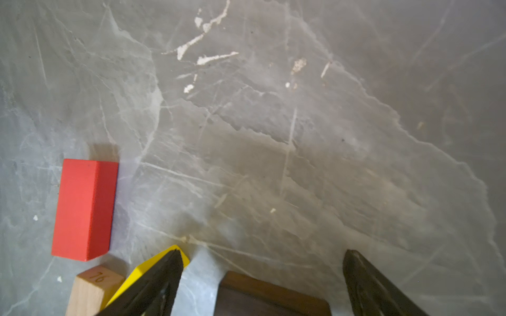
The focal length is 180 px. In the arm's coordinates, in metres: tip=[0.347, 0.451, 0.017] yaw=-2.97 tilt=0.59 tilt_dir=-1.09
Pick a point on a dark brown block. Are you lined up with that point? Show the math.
Dark brown block: pixel (248, 296)
Spot straight below the gripper: (261, 256)
Offset right in the image ~ -0.003 m
Offset up in the image ~ -0.014 m
Image right, in the arm's axes = (cos(yaw), sin(yaw)) = (cos(-2.97), sin(-2.97)) = (-0.985, -0.171)
Image up, in the arm's axes = (-sin(yaw), cos(yaw)) = (0.171, -0.985)
Move = offset right * image right + offset up * image up = -0.003 * (-0.985, -0.171) + (-0.014) * (0.171, -0.985) = (0.001, 0.014) m
Target = tip + move = (0.347, 0.451) + (0.001, 0.014) = (0.348, 0.465) m
Distance to move = sqrt(0.001**2 + 0.014**2) = 0.014 m
Lined up (within 0.02 m)? 0.014 < 0.02, so yes
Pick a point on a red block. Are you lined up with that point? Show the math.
Red block: pixel (81, 237)
Spot straight below the gripper: (261, 256)
Offset right in the image ~ -0.111 m
Offset up in the image ~ 0.005 m
Image right, in the arm's axes = (cos(yaw), sin(yaw)) = (cos(-2.97), sin(-2.97)) = (-0.985, -0.171)
Image up, in the arm's axes = (-sin(yaw), cos(yaw)) = (0.171, -0.985)
Move = offset right * image right + offset up * image up = -0.111 * (-0.985, -0.171) + 0.005 * (0.171, -0.985) = (0.110, 0.014) m
Target = tip + move = (0.347, 0.451) + (0.110, 0.014) = (0.457, 0.465) m
Distance to move = sqrt(0.110**2 + 0.014**2) = 0.111 m
Lined up (within 0.02 m)? 0.111 >= 0.02, so no
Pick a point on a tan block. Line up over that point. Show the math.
Tan block: pixel (97, 283)
Spot straight below the gripper: (261, 256)
Offset right in the image ~ -0.100 m
Offset up in the image ~ -0.020 m
Image right, in the arm's axes = (cos(yaw), sin(yaw)) = (cos(-2.97), sin(-2.97)) = (-0.985, -0.171)
Image up, in the arm's axes = (-sin(yaw), cos(yaw)) = (0.171, -0.985)
Move = offset right * image right + offset up * image up = -0.100 * (-0.985, -0.171) + (-0.020) * (0.171, -0.985) = (0.095, 0.037) m
Target = tip + move = (0.347, 0.451) + (0.095, 0.037) = (0.442, 0.488) m
Distance to move = sqrt(0.095**2 + 0.037**2) = 0.102 m
Lined up already (within 0.02 m)? 0.102 >= 0.02, so no
